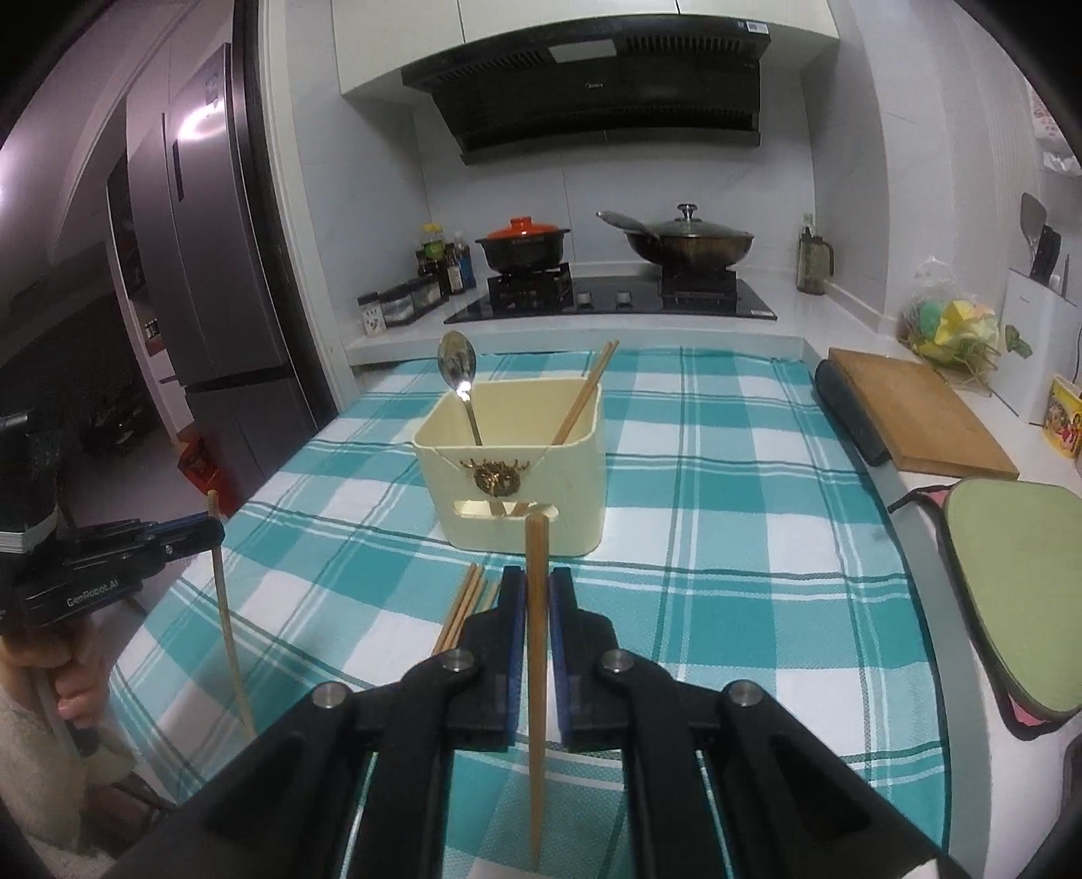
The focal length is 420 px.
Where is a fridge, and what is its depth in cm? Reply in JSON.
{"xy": [208, 285], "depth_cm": 87.4}
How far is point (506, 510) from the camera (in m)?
0.373
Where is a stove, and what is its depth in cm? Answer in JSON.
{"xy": [535, 294], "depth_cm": 98.1}
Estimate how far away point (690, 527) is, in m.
0.388
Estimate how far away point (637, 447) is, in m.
0.510
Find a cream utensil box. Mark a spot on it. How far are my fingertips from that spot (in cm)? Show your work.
Where the fingertips would meet: pixel (537, 582), depth ≈ 12.9 cm
Cream utensil box: pixel (516, 465), depth ≈ 33.0 cm
Forward = object depth - fingertip depth = 33.0 - 12.9 = 20.1 cm
Right of the fingertips ≈ -1.5 cm
Down from the fingertips ≈ -3.8 cm
Total distance = √(forward² + right² + down²) = √(20.1² + (-1.5)² + (-3.8)²) = 20.5 cm
